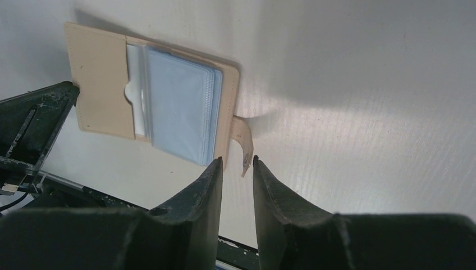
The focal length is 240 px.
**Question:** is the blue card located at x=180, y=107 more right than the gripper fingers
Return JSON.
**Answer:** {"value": false}

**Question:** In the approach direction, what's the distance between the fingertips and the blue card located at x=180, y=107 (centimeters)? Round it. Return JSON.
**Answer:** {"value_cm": 7}

